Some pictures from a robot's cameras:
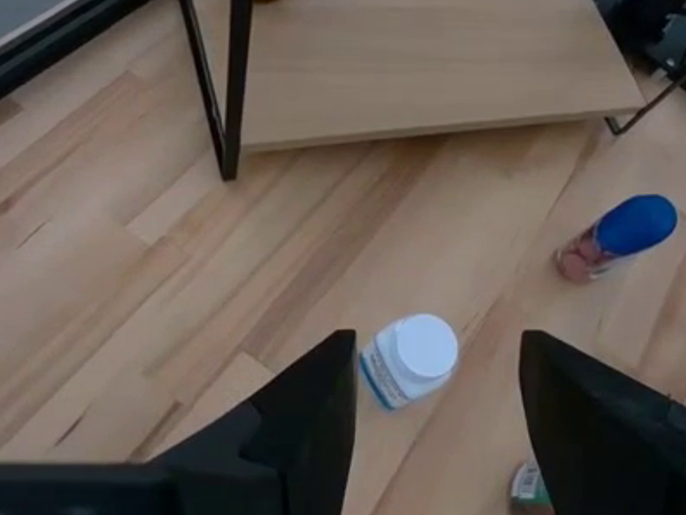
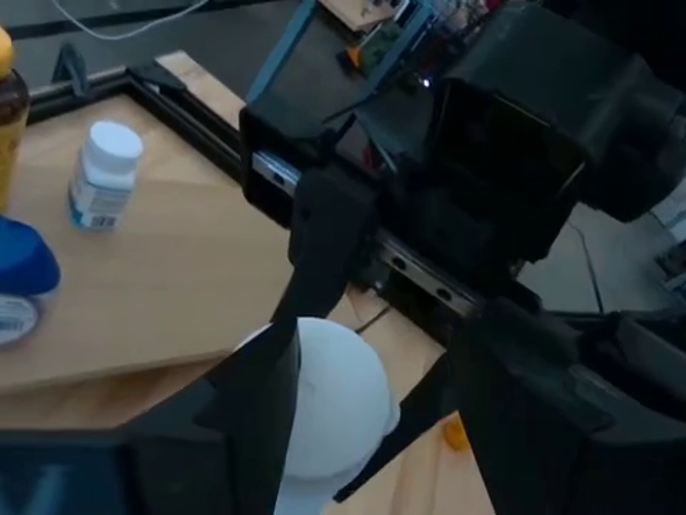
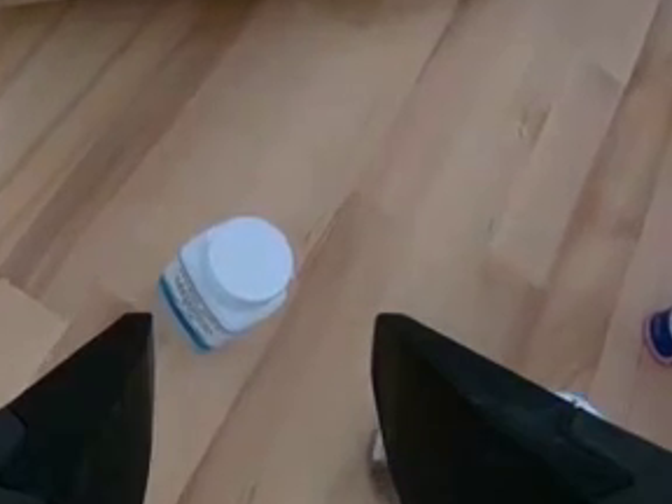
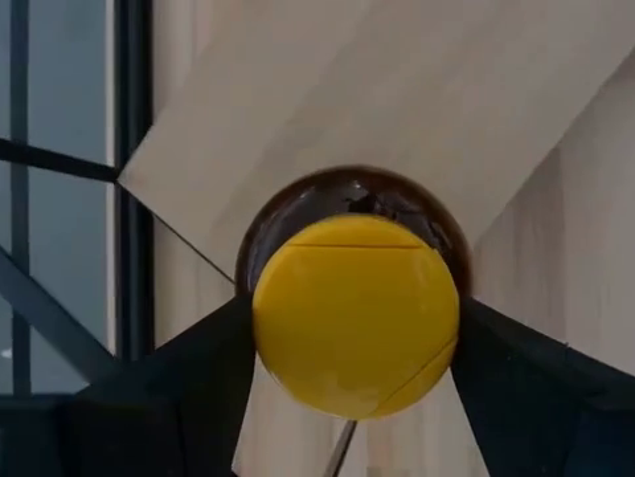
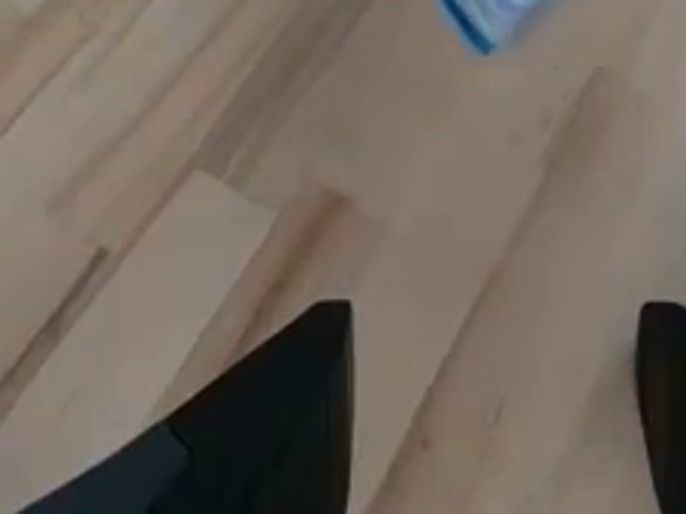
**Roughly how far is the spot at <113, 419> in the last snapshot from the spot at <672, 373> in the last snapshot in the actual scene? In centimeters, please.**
32.4 centimeters

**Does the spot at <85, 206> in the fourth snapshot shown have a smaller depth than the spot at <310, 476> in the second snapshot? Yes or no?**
no

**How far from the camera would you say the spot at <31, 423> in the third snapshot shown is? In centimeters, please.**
6.8 centimeters

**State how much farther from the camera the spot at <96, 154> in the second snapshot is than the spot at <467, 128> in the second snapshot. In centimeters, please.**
19.9 centimeters

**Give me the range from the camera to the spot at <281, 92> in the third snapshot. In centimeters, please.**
46.3 centimeters

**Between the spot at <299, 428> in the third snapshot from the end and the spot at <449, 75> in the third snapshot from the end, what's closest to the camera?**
the spot at <299, 428> in the third snapshot from the end

